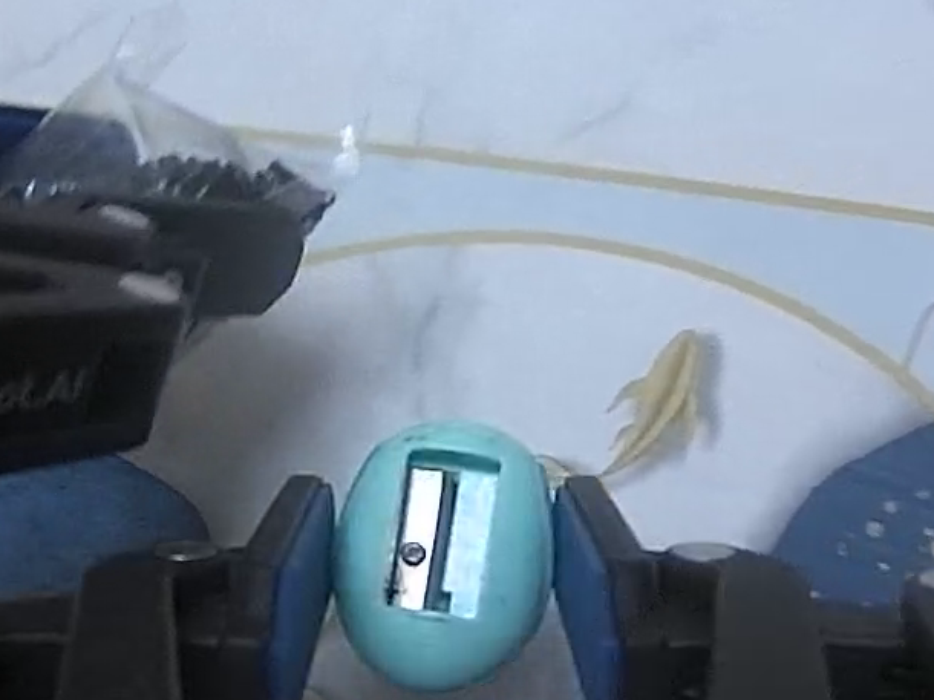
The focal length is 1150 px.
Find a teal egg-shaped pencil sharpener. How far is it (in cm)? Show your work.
Position in the image: (443, 529)
Endpoints: (443, 421), (443, 690)
Span in the image = 690 − 421 = 269 px
True span ≈ 3.2 cm
Depth = focal length × true span ÷ span in the image = 1150 × 3.2 ÷ 269 = 13.7 cm
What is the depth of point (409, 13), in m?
0.30
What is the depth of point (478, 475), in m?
0.13
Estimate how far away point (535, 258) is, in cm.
25.4
